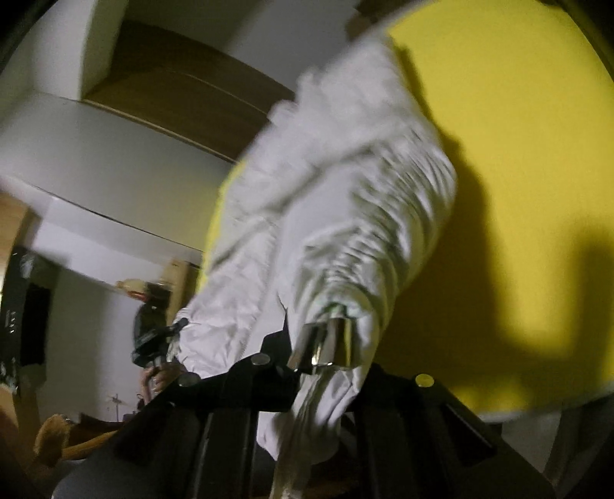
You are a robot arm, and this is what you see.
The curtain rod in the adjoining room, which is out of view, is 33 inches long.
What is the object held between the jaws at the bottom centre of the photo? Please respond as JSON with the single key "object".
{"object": "white cloth"}
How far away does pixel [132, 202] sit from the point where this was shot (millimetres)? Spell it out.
seven hundred eighty-six millimetres
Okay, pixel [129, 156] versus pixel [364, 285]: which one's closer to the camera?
pixel [364, 285]
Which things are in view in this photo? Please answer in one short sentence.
The view includes a white cloth, a yellow surface, black gripper parts, a brown panel and a hand at the left.
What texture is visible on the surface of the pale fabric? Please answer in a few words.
Wrinkled and gathered folds
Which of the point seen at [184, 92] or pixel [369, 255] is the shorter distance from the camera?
pixel [369, 255]
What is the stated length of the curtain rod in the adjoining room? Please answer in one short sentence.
The curtain rod is stated to be 33 inches long.
